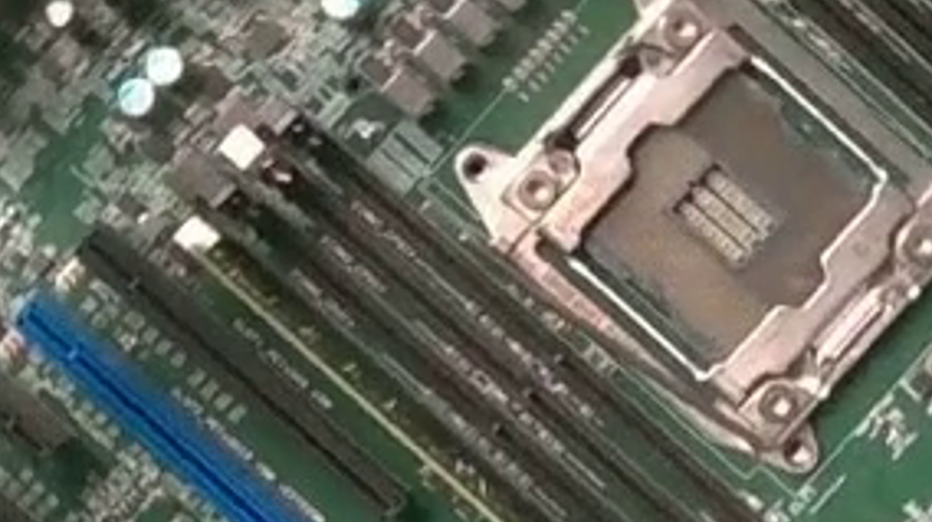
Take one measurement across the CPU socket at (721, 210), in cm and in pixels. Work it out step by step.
True size ≈ 8.4 cm
Edges: (580, 86), (873, 344)
Size in pixels = √((873 − 580)² + (344 − 86)²) = 390 px
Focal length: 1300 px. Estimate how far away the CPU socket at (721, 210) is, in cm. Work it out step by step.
Distance = focal length × true size ÷ size in pixels = 1300 × 8.4 ÷ 390 = 28.0 cm
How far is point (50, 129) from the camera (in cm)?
28.6
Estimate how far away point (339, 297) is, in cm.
28.1
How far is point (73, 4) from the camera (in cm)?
28.4
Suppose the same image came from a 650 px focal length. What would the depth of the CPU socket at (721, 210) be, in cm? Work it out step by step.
Distance = focal length × true size ÷ size in pixels = 650 × 8.4 ÷ 390 = 14.0 cm
